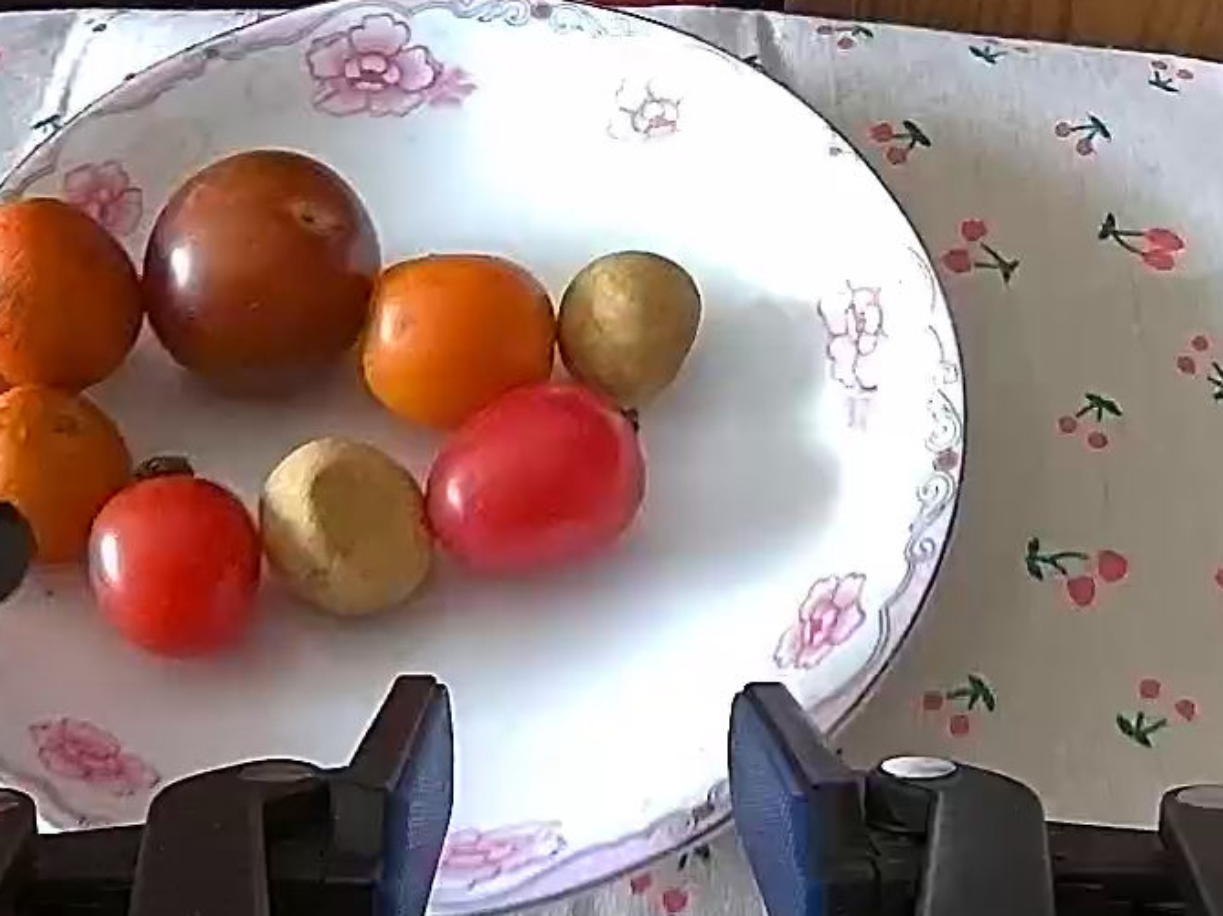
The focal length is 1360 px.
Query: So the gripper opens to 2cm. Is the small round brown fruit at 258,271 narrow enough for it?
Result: no
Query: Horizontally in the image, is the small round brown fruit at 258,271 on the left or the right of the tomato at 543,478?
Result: left
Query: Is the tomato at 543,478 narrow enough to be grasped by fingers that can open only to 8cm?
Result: yes
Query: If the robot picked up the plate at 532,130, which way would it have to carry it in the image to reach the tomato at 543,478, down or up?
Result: down
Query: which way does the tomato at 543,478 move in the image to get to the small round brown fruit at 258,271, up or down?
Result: up
